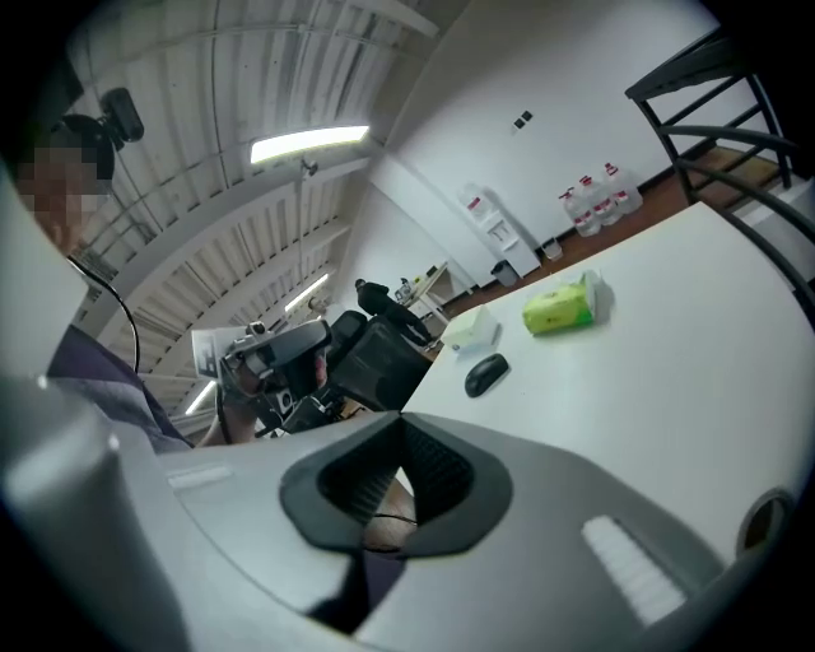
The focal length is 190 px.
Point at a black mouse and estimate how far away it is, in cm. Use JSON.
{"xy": [481, 377], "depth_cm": 38.4}
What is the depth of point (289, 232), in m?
2.971
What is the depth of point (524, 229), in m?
2.084
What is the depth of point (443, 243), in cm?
282.8
